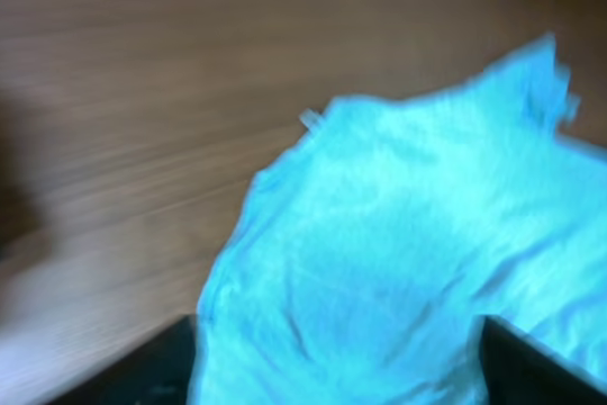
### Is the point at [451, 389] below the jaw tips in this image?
Yes

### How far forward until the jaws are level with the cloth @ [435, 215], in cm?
29.2 cm

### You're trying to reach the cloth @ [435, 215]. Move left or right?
Right

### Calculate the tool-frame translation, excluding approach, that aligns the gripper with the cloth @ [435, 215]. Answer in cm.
10.7 cm right, 12.1 cm down

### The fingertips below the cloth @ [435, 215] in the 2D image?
Yes

